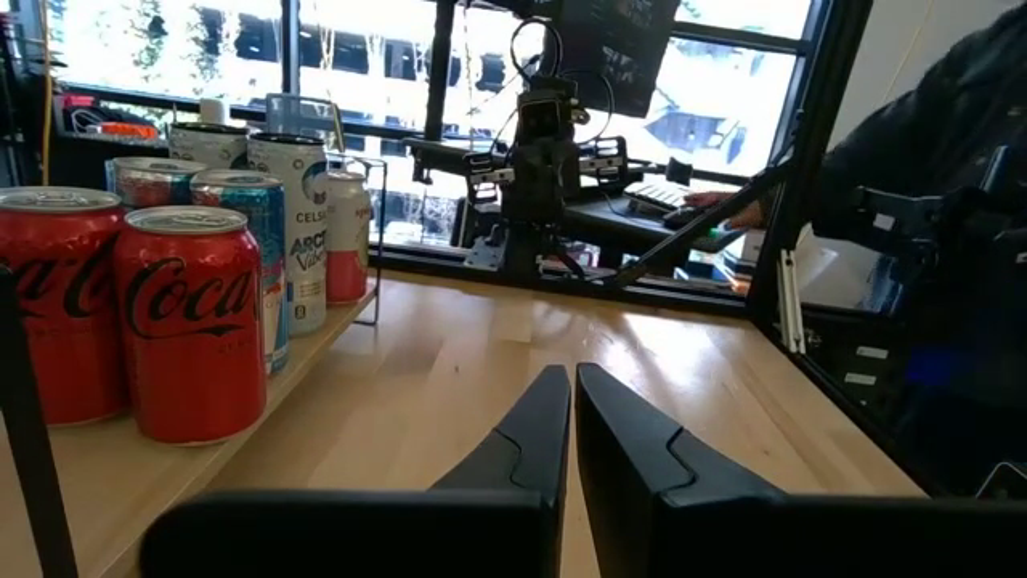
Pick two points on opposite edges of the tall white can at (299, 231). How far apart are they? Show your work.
Real size ≈ 15.7 cm
Edge pixels: (283, 134), (315, 329)
Apparent size = √((315 − 283)² + (329 − 134)²) = 198 px
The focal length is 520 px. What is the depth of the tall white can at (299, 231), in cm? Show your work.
Distance from the camera = focal length × real size ÷ apparent size = 520 × 15.7 ÷ 198 = 41.2 cm
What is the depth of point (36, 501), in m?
0.183
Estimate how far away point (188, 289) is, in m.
0.254
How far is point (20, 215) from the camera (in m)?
0.239
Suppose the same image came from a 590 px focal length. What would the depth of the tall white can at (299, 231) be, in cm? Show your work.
Distance from the camera = focal length × real size ÷ apparent size = 590 × 15.7 ÷ 198 = 46.8 cm
